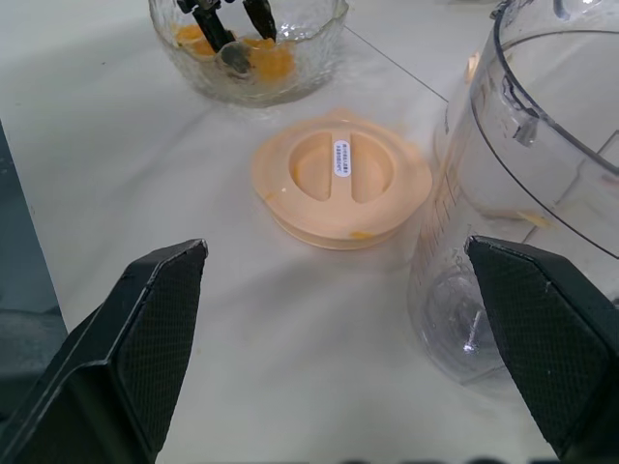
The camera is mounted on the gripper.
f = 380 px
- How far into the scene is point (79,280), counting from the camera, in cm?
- 26.5 centimetres
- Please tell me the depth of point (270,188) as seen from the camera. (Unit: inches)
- 11.2 inches
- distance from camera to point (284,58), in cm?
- 33.2 centimetres
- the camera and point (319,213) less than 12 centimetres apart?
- no
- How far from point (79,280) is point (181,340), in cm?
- 22.5 centimetres
